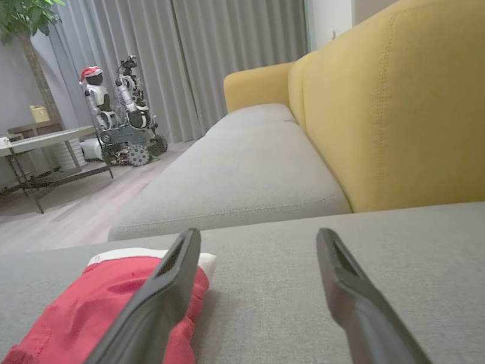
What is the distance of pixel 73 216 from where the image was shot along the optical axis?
1.82 m

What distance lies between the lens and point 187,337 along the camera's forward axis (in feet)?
0.73

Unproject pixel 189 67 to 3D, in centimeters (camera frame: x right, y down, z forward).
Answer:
(-61.3, -132.5, 361.1)

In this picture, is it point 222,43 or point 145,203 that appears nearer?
point 145,203

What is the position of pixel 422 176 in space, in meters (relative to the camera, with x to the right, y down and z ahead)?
(0.318, -0.010, 0.512)

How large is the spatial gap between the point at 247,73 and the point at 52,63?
2.34m

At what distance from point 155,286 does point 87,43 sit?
4.30m

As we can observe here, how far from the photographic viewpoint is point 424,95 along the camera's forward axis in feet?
1.56

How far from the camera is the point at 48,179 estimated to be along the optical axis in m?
2.62

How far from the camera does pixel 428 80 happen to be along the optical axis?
1.534ft

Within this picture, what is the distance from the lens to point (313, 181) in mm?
683

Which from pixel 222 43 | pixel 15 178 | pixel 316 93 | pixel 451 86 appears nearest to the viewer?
pixel 451 86

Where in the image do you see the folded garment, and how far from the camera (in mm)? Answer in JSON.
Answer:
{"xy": [92, 309], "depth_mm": 239}

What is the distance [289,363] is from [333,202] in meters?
0.46

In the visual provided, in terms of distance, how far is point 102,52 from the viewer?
3.66m

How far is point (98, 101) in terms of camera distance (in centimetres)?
344.6

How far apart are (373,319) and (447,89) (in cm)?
52.5

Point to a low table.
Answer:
(38, 146)

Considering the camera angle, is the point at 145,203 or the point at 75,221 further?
the point at 75,221
